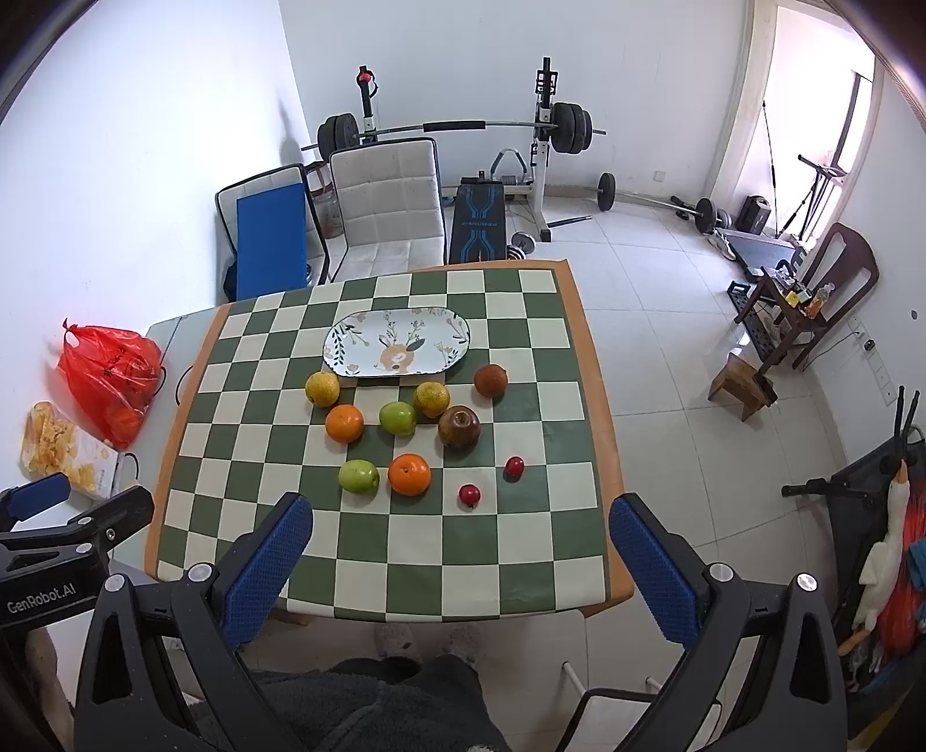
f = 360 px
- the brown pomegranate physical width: 6.4 centimetres.
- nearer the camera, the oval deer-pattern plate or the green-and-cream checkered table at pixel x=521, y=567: The green-and-cream checkered table.
